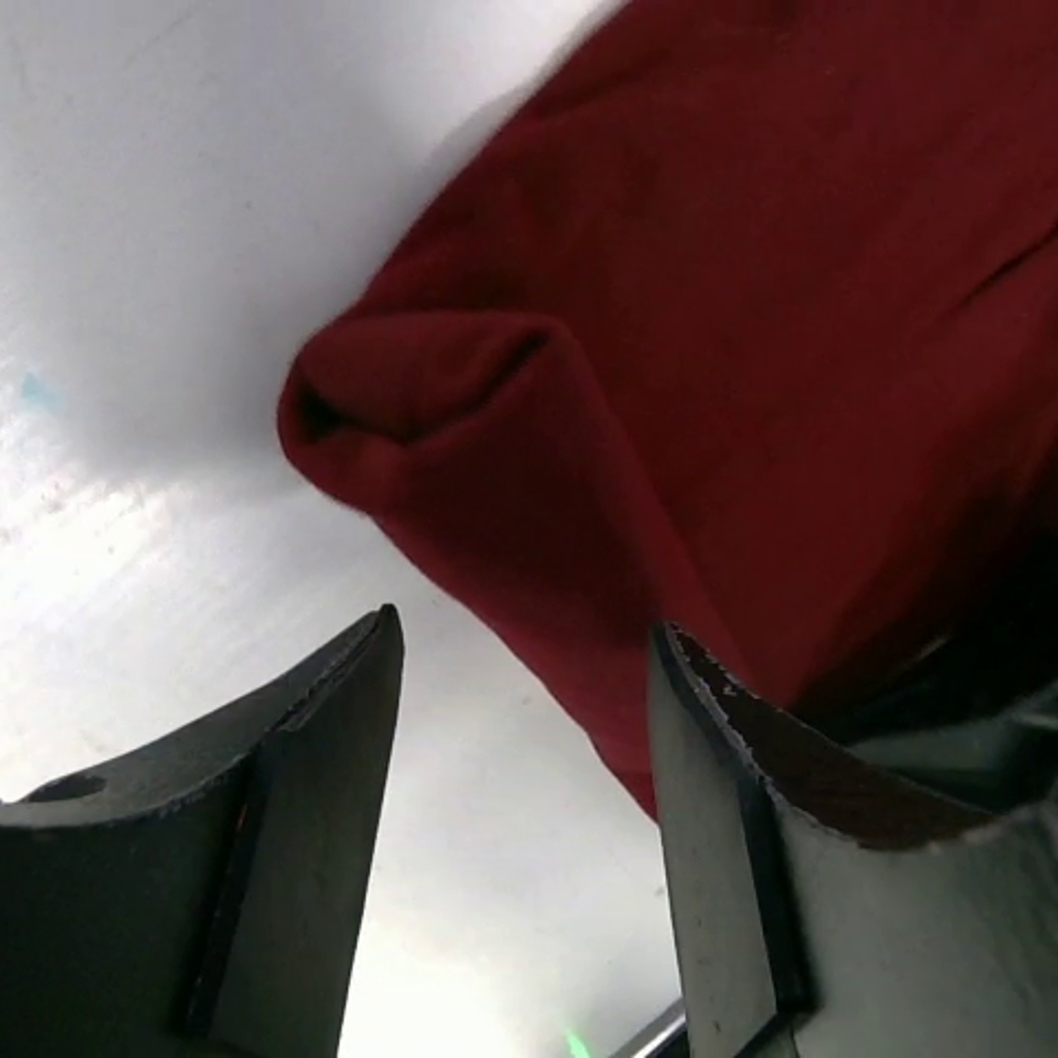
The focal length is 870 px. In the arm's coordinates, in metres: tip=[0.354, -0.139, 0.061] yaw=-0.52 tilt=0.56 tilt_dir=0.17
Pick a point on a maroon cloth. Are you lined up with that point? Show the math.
Maroon cloth: at (724, 358)
Spot straight below the gripper: (476, 573)
Offset right in the picture: about 0.071 m
Offset up in the picture: about 0.025 m
Picture right, in the arm's axes = (cos(yaw), sin(yaw)) = (cos(-0.52), sin(-0.52)) = (0.868, -0.497)
Picture up, in the arm's axes = (-sin(yaw), cos(yaw)) = (0.497, 0.868)
Move = offset right * picture right + offset up * picture up = 0.071 * (0.868, -0.497) + 0.025 * (0.497, 0.868) = (0.074, -0.014) m
Goal = tip + move = (0.354, -0.139) + (0.074, -0.014) = (0.428, -0.153) m
Distance to move = sqrt(0.074^2 + (-0.014)^2) = 0.075 m
Lined up (within 0.02 m)? 0.075 >= 0.02, so no
